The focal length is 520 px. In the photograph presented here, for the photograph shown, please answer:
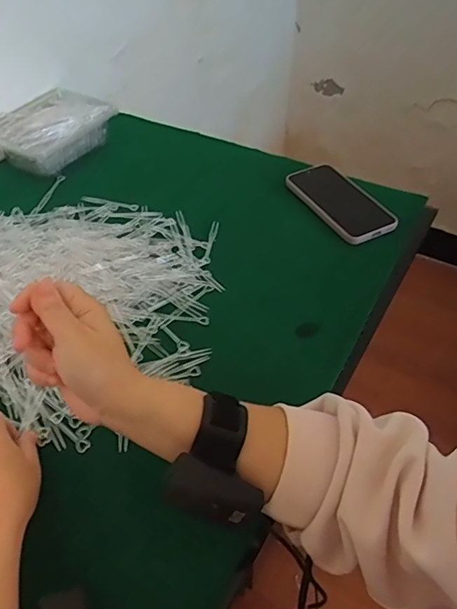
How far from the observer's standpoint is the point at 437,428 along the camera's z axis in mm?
1327

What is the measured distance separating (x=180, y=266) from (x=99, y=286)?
0.331 ft

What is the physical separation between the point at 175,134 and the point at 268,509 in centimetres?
61.9

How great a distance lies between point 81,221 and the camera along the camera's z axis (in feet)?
2.160

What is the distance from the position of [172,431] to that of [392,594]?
0.635 ft

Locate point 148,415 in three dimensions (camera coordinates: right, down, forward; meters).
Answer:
(-0.058, 0.080, 0.372)

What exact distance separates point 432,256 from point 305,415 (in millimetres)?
1379

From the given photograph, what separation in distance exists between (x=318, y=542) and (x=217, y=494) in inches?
3.64

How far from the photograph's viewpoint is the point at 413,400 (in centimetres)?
134.1

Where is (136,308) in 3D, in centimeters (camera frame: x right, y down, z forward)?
(-10.0, 0.4, 56.1)

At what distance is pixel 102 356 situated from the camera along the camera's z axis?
0.364 meters

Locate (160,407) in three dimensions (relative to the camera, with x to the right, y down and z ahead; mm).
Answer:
(-49, 74, 374)

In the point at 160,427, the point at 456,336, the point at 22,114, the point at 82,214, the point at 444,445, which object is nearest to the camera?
the point at 160,427

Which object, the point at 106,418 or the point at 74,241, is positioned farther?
the point at 74,241

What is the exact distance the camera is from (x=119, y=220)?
0.664m

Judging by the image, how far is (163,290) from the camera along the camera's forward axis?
58.1 cm

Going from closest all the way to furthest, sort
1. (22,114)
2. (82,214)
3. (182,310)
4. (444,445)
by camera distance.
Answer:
(182,310) < (82,214) < (22,114) < (444,445)

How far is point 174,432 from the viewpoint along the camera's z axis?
37.7 cm

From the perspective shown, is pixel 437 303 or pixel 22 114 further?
pixel 437 303

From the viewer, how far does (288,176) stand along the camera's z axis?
72.9 centimetres

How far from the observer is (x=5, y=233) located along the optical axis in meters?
0.625

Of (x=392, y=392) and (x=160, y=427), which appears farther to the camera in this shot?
(x=392, y=392)

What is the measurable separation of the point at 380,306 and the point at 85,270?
327 millimetres
